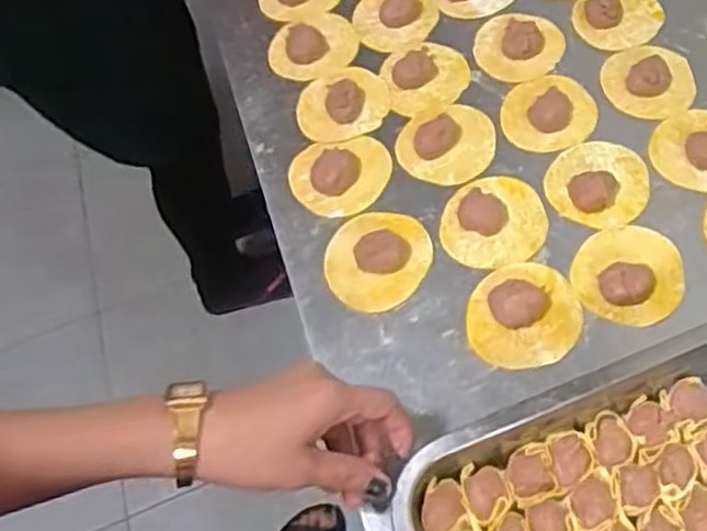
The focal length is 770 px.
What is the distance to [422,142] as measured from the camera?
0.624m

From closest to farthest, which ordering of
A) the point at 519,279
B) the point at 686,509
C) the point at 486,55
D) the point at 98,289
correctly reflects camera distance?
the point at 686,509
the point at 519,279
the point at 486,55
the point at 98,289

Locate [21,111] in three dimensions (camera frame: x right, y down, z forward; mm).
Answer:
(-697, -347, 1824)

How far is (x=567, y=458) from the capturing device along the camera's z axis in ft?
1.563

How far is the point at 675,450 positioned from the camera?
46.3 centimetres

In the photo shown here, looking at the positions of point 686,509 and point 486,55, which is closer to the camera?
point 686,509

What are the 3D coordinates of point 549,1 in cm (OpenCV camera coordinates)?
(18.7, -25.2, 69.0)

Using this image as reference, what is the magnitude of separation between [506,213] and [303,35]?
0.270 m

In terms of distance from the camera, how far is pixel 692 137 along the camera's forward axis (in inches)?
23.10

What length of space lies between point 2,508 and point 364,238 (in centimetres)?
27.1

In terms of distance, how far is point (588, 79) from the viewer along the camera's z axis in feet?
2.100

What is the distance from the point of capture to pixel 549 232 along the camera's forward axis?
0.581 meters

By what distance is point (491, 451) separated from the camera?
1.608 ft

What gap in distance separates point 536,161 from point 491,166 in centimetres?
3.8

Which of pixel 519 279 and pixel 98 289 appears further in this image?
pixel 98 289

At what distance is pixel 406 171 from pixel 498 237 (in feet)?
0.326

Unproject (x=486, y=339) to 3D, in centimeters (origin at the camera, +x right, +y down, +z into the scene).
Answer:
(9.9, 5.2, 55.8)

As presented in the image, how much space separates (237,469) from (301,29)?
16.94 inches

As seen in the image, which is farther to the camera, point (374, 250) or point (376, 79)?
point (376, 79)

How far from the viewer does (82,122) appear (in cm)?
110.7

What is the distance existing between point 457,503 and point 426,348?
0.117 m

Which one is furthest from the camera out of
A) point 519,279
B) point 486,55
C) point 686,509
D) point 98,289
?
point 98,289

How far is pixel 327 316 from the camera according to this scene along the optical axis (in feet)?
1.953
